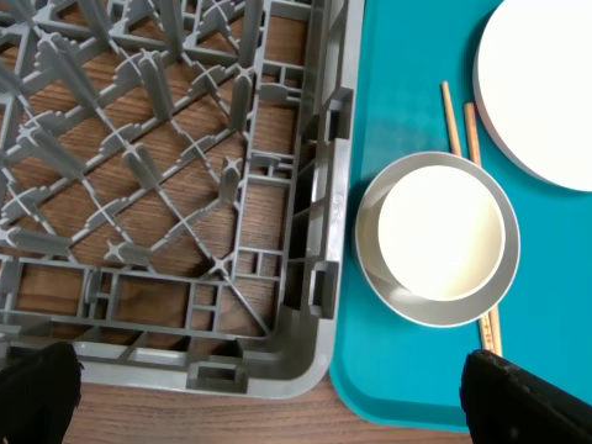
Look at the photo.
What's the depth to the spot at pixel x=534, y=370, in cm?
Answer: Close to 33.1 centimeters.
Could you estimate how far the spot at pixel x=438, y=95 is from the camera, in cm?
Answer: Roughly 34.4 centimeters.
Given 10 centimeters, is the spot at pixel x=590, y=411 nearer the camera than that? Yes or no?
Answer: Yes
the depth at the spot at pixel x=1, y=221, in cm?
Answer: 25.2 centimeters or so.
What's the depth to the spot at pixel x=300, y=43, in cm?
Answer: 32.6 centimeters, roughly.
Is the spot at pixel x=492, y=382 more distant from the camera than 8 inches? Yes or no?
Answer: No
